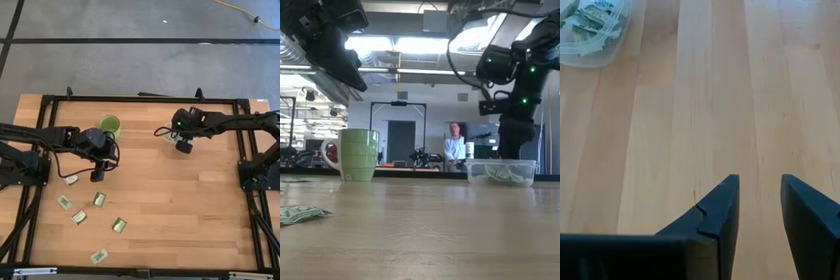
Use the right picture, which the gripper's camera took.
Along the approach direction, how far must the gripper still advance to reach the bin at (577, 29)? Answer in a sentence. In the pointing direction, the distance still to close between the jaws and the bin at (577, 29) is 23.4 centimeters.
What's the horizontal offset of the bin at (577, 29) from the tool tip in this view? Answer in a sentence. The sideways correction needed to align the end effector with the bin at (577, 29) is 19.6 centimeters to the left.
